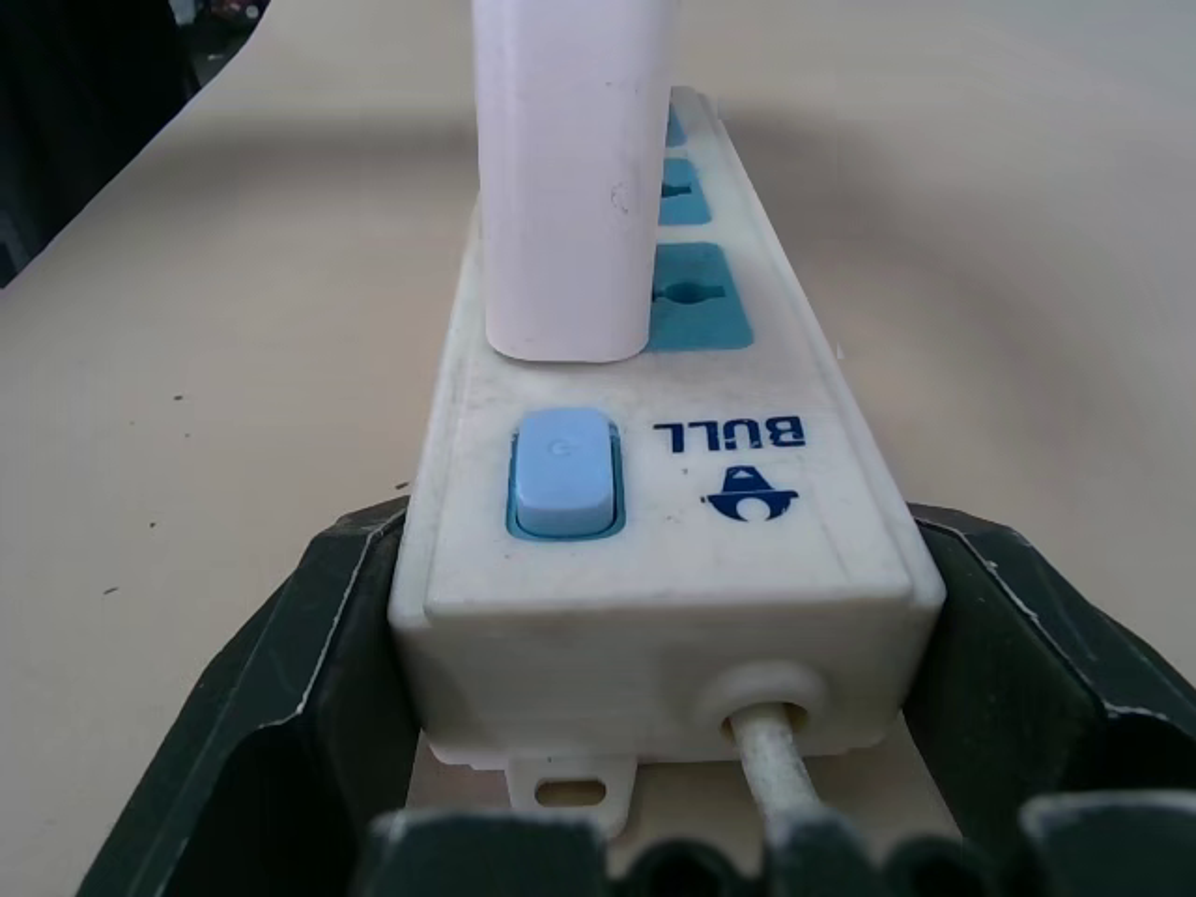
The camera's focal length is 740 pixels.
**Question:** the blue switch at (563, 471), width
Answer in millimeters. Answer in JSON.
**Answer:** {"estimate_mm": 11}

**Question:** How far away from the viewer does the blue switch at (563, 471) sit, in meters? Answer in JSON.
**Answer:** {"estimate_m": 0.078}

